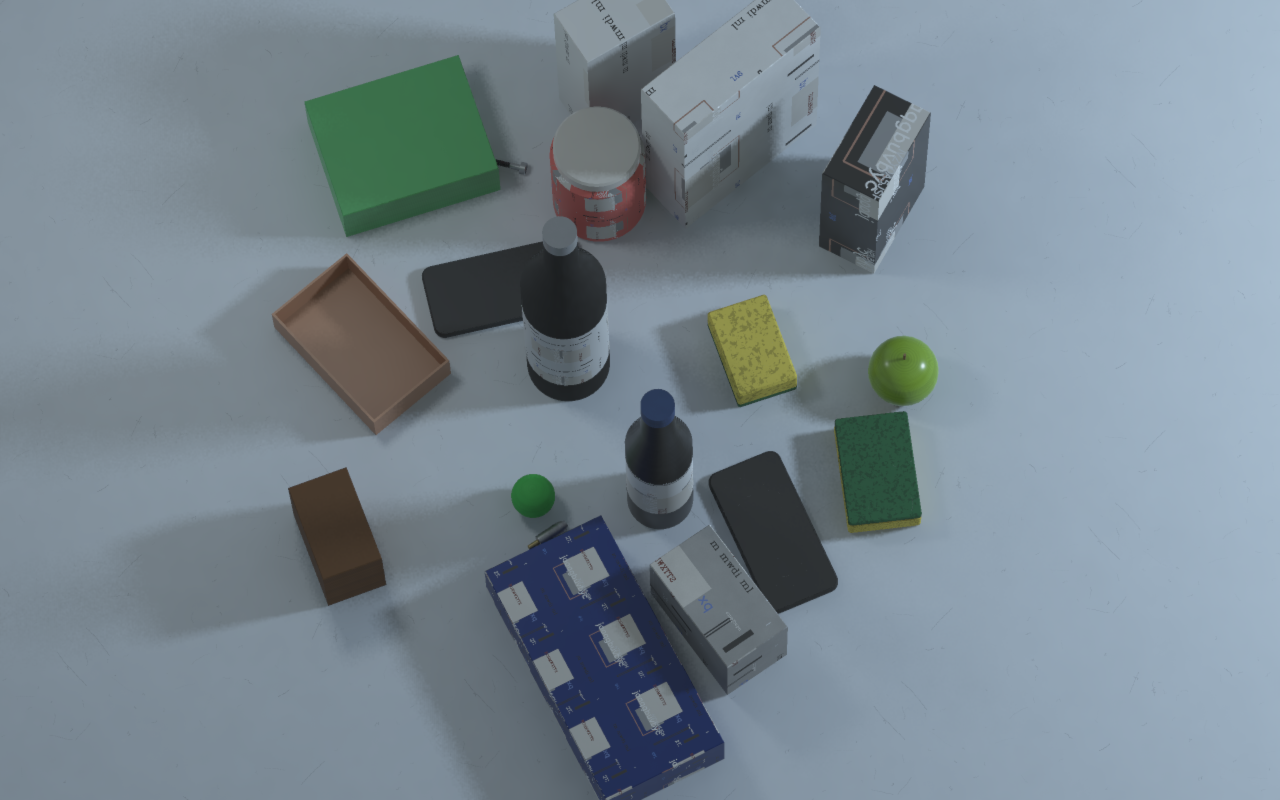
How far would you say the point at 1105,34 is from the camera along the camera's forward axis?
4.964m

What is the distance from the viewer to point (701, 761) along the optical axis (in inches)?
184.32

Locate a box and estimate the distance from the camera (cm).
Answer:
[874, 179], 473.2 cm

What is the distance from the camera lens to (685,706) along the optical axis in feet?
15.344

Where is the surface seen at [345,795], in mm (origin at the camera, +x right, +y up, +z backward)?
(-261, -350, -4702)

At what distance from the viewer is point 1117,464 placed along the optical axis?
4.807 m

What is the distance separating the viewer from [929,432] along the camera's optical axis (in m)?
4.821

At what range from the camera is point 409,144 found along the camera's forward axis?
16.005 feet

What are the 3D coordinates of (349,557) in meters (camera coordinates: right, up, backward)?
(-0.258, -0.140, -4.708)

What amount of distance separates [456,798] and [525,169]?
0.607m

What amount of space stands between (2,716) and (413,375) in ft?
1.593

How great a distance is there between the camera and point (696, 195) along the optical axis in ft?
15.904

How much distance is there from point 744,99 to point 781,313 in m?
0.229

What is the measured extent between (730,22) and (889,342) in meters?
0.325

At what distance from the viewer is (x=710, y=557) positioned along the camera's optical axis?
4697 mm
